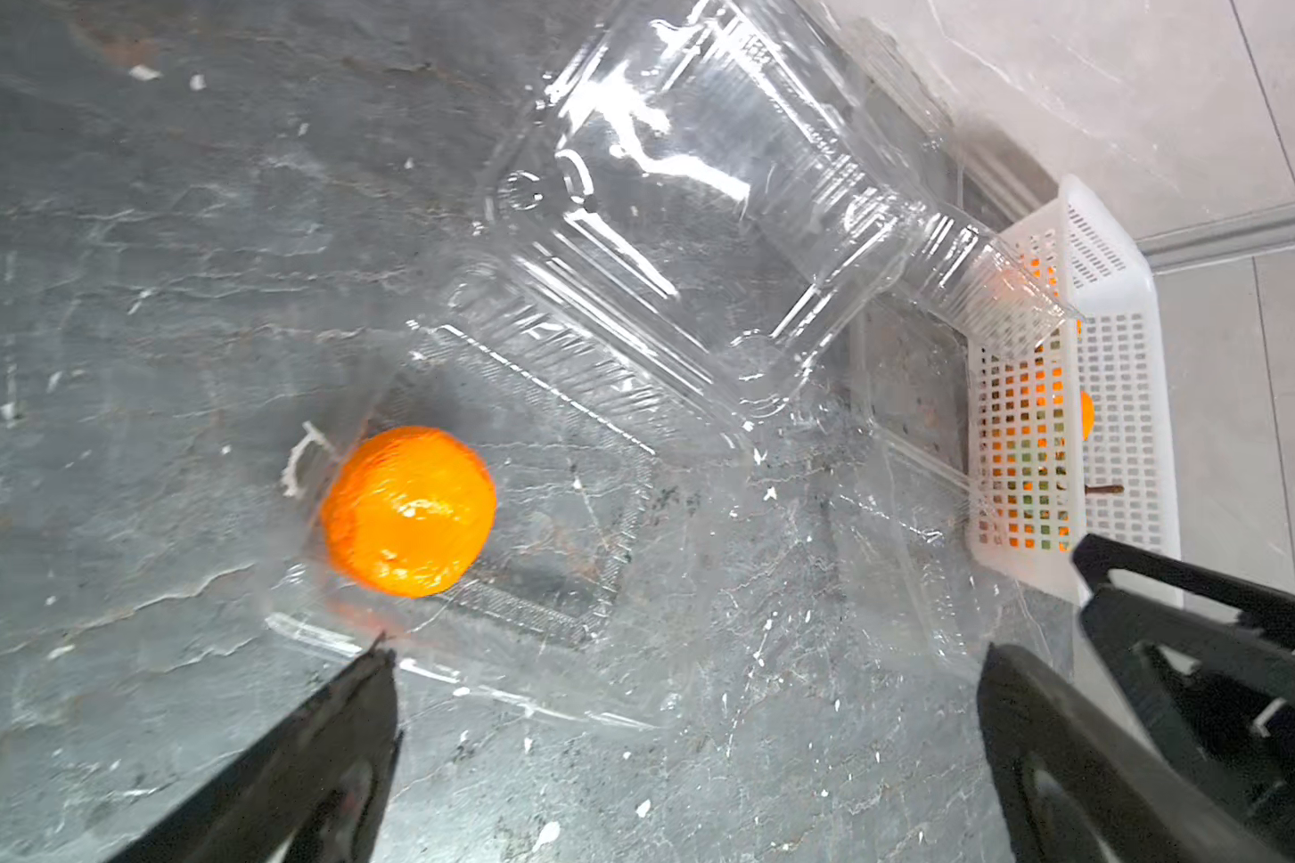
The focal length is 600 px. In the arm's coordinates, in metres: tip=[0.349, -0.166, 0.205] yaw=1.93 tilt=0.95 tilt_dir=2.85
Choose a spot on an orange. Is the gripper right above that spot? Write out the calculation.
Orange: at (407, 508)
Going straight down, the gripper lands at: (413, 596)
Gap right in the picture ~ -0.007 m
Gap up in the picture ~ 0.027 m
Picture right, in the arm's axes = (cos(yaw), sin(yaw)) = (cos(1.93), sin(1.93)) = (-0.352, 0.936)
Picture up, in the arm's axes = (-sin(yaw), cos(yaw)) = (-0.936, -0.352)
Move = gap right * picture right + gap up * picture up = -0.007 * (-0.352, 0.936) + 0.027 * (-0.936, -0.352) = (-0.023, -0.016) m
Goal = tip + move = (0.349, -0.166) + (-0.023, -0.016) = (0.326, -0.182) m
Distance to move = sqrt((-0.023)**2 + (-0.016)**2) = 0.028 m
Lined up (within 0.02 m)? 0.028 >= 0.02, so no
